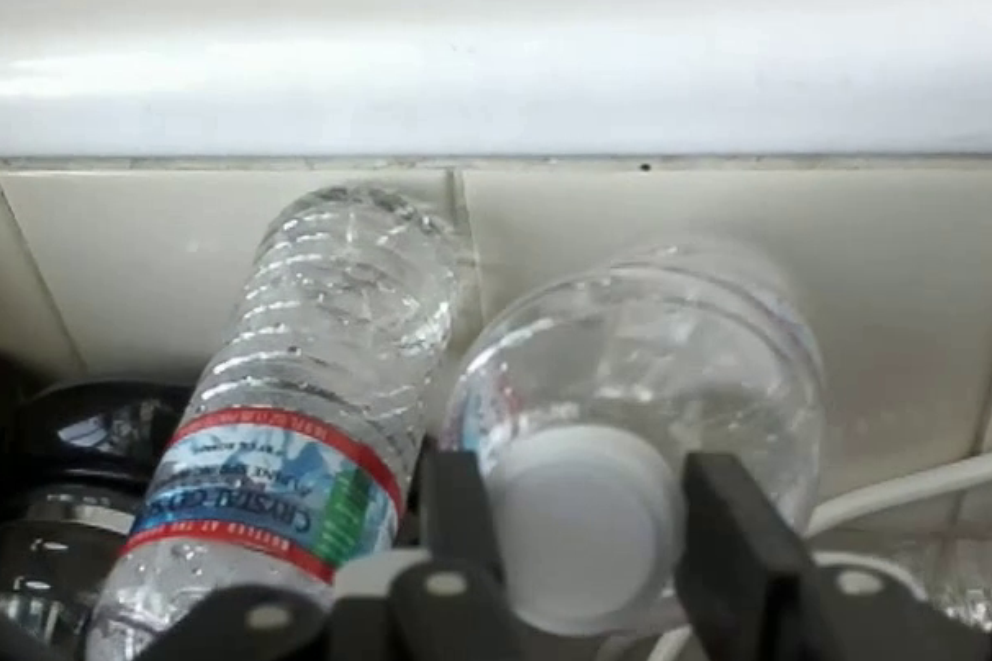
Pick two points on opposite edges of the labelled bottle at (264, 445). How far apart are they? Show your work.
Physical span ≈ 5.8 cm
Edges: (187, 410), (400, 508)
Span in the image = √((400 − 187)² + (508 − 410)²) = 234 px
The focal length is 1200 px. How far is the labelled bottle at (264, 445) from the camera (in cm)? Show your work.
Distance = focal length × physical span ÷ span in the image = 1200 × 5.8 ÷ 234 = 29.7 cm
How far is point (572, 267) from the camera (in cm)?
36.1
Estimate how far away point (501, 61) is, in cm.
31.8
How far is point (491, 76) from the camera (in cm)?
32.1
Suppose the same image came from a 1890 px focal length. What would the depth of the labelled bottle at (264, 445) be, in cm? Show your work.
Distance = focal length × physical span ÷ span in the image = 1890 × 5.8 ÷ 234 = 46.8 cm
